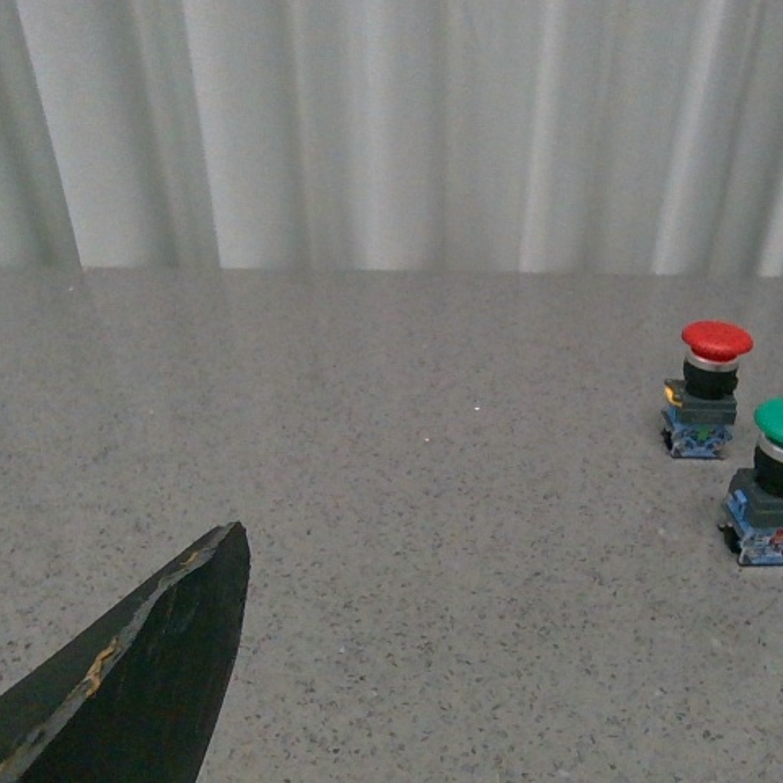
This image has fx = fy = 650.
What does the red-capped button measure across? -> 0.035 m.
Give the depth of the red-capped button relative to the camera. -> 0.354 m.
